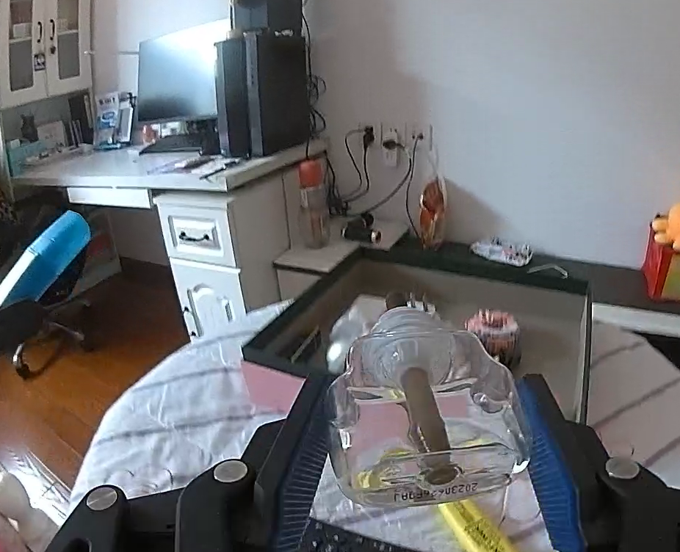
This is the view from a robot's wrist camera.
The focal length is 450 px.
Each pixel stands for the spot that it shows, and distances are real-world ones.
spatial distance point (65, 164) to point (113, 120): 350 millimetres
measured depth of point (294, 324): 436 millimetres
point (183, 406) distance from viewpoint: 387 millimetres
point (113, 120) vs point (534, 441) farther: Point (113, 120)
